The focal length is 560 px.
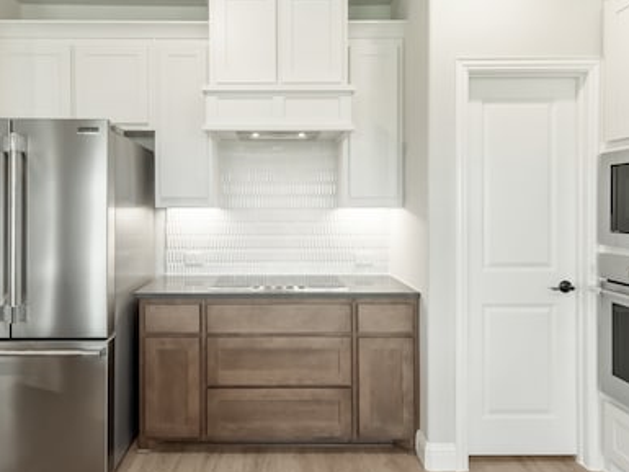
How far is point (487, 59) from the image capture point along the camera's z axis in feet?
9.45

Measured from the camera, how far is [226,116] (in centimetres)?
311

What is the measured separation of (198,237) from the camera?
12.5 feet

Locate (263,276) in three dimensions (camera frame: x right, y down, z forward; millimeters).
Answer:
(-344, 268, 3768)

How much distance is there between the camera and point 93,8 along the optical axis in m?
3.71

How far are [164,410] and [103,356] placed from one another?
1.89 ft

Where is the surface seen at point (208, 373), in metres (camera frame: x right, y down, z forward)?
(-0.59, 0.75, 3.12)

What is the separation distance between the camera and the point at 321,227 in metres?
3.82

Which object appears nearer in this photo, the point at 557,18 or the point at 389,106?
the point at 557,18

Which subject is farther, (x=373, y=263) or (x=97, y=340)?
(x=373, y=263)

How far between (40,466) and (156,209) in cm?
161

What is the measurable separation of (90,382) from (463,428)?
6.20 ft

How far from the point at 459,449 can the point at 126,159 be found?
7.61 feet

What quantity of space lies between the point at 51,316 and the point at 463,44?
2460mm

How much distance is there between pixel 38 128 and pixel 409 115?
201 centimetres

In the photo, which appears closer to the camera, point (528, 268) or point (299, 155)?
point (528, 268)

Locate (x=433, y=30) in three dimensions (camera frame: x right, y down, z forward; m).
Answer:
(0.61, -1.06, 2.87)

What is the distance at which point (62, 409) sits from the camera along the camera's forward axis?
270cm

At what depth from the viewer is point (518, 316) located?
10.1 ft

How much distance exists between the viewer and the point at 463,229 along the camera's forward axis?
2951 millimetres

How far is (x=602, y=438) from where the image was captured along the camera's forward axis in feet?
9.90
